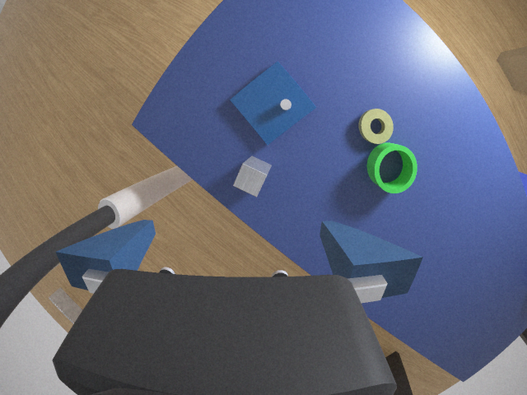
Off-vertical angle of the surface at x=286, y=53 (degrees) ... 90
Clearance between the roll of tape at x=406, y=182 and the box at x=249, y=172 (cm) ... 19.9
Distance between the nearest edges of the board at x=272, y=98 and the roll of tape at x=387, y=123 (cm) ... 9.2
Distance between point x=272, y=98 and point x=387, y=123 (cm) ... 23.1
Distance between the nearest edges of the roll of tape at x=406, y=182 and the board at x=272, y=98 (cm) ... 14.5
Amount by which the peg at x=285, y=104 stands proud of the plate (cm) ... 2.4
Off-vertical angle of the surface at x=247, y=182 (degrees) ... 90
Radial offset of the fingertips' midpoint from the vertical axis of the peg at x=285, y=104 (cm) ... 8.9
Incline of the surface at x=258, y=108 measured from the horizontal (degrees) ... 0
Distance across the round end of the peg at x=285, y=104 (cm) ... 2.0
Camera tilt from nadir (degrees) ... 19
